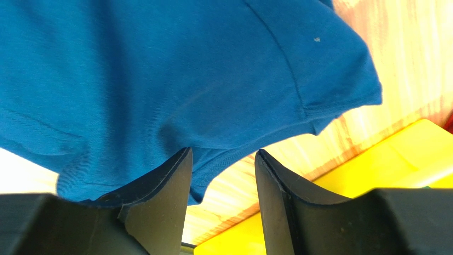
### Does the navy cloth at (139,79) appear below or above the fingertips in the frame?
The navy cloth at (139,79) appears above the fingertips in the frame.

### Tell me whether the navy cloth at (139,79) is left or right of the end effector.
Left, as far as I can tell.

